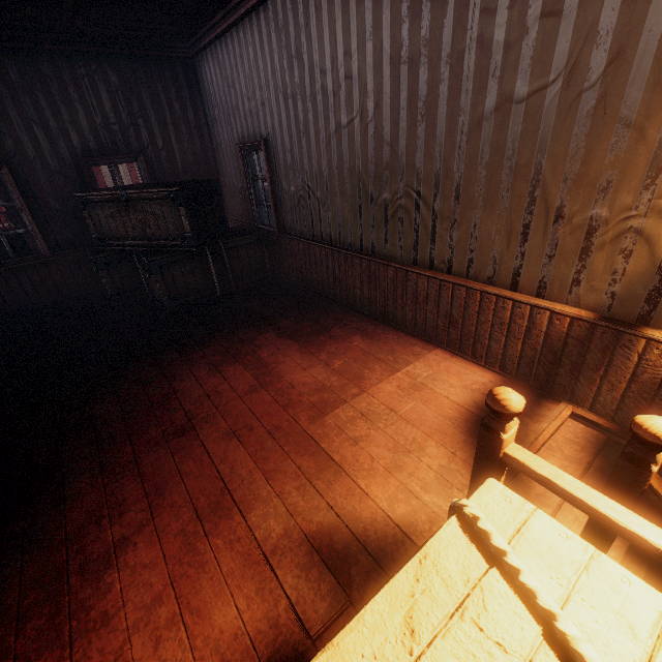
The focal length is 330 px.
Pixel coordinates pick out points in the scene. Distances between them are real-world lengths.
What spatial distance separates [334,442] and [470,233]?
224 cm

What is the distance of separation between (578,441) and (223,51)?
704cm

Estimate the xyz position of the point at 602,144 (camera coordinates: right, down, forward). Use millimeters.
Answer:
(1746, -1201, 2129)

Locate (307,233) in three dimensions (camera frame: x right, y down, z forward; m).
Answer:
(-0.37, -1.55, 5.25)

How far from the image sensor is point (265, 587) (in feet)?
6.12

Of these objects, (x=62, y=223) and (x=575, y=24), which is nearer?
(x=575, y=24)

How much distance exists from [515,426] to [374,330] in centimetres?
287

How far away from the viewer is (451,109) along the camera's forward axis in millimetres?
2803

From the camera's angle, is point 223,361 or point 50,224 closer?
point 223,361

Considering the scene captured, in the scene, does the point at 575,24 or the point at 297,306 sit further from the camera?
the point at 297,306

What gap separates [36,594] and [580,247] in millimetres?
4168

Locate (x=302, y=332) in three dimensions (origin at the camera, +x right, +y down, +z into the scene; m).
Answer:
(-0.38, 0.02, 4.39)

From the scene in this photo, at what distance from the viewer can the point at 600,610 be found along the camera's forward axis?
96 centimetres

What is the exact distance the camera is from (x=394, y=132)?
3328 millimetres

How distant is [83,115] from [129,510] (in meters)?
6.53

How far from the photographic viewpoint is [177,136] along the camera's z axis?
652 cm

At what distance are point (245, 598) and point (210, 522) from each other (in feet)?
1.81

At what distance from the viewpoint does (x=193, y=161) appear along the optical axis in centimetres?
684

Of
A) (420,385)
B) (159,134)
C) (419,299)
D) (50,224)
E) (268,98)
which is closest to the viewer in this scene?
(420,385)

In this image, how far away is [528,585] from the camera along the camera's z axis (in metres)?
0.99

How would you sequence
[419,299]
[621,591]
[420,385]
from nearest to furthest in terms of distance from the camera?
[621,591] < [420,385] < [419,299]

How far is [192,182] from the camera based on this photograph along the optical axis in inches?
197

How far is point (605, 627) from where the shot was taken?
3.05ft
